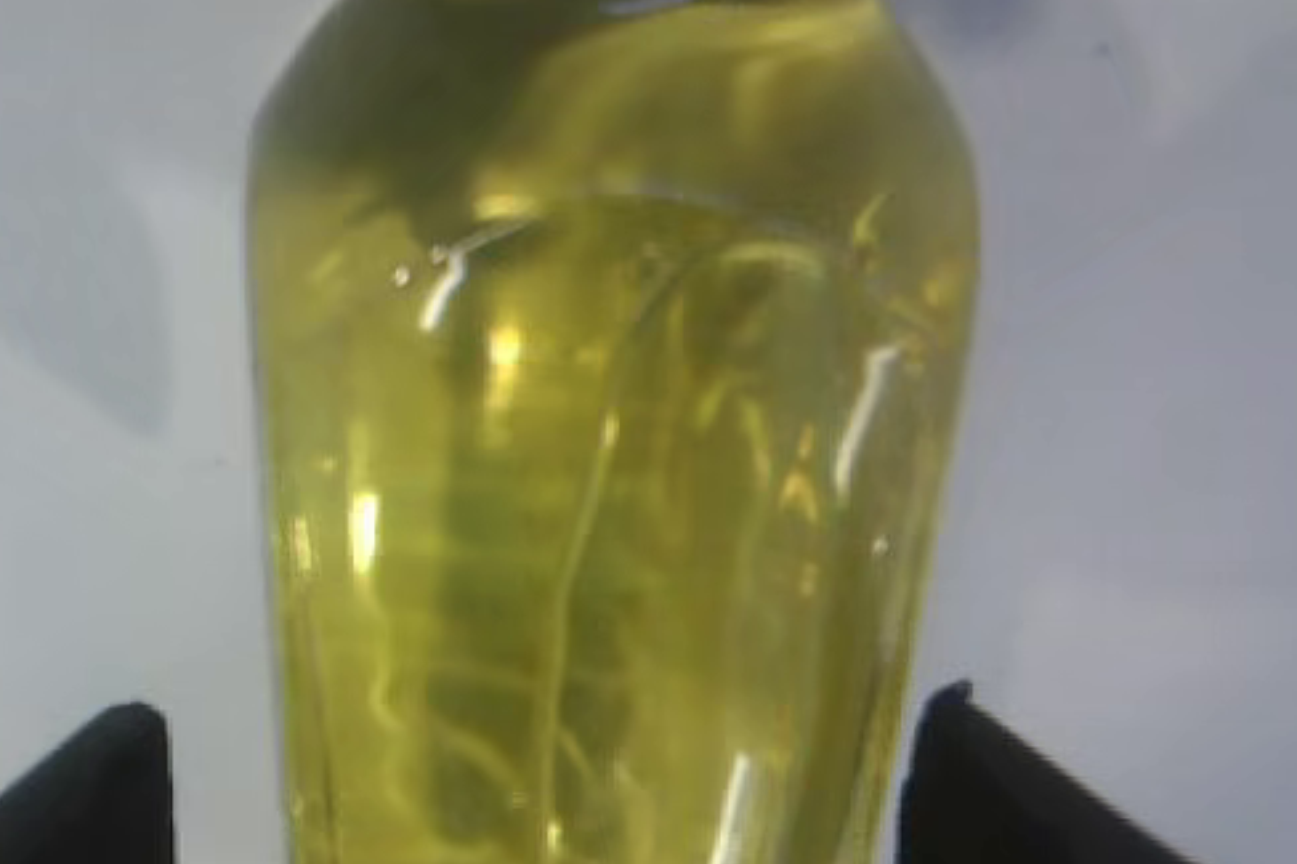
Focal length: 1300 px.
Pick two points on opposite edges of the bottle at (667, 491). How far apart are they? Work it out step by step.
Actual size ≈ 8.5 cm
Edge pixels: (269, 491), (936, 491)
Size in pixels = 936 - 269 = 667 px
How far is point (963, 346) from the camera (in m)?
0.16
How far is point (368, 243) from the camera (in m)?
0.15
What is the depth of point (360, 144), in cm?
14.6
